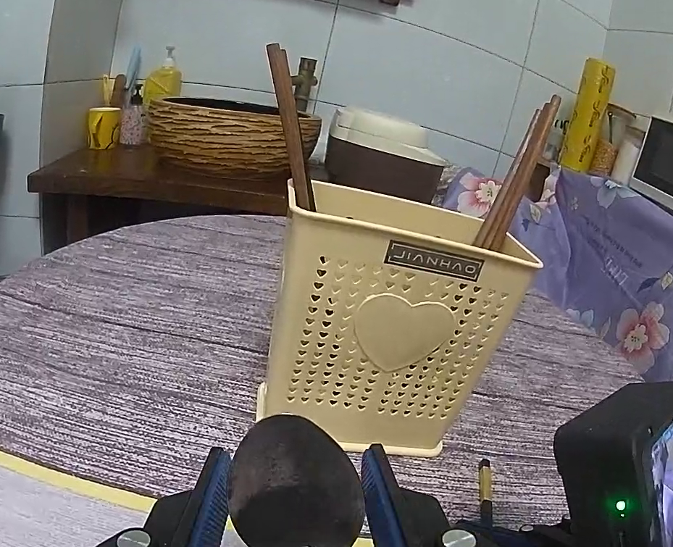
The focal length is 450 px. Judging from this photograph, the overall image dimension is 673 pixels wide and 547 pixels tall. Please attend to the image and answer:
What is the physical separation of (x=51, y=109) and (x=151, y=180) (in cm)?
30.9

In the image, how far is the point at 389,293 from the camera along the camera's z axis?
22.4 centimetres

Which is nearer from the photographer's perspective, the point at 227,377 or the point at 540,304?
the point at 227,377

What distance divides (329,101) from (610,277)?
2.787ft

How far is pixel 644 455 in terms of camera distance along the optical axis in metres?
0.094

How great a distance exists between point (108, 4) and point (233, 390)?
1.097 meters

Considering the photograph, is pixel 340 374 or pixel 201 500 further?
pixel 340 374

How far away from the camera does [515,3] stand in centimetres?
110.2

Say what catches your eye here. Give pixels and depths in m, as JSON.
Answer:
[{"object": "holder", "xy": [398, 322], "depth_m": 0.232}, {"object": "dark spoon", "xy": [297, 503], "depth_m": 0.093}, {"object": "worktop", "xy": [122, 322], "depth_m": 0.342}]

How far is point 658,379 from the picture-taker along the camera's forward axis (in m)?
0.656

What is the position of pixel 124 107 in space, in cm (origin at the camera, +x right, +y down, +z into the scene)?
(-52.2, -44.3, 98.7)

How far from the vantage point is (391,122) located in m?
0.776

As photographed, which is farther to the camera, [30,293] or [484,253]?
[30,293]

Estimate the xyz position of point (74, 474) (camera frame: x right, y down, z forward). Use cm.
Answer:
(-14.7, 10.9, 19.8)

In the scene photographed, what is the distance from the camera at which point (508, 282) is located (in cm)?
22.8

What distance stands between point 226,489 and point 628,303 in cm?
96.0

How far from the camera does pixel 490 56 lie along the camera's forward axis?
1174 millimetres

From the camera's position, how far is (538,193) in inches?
49.82
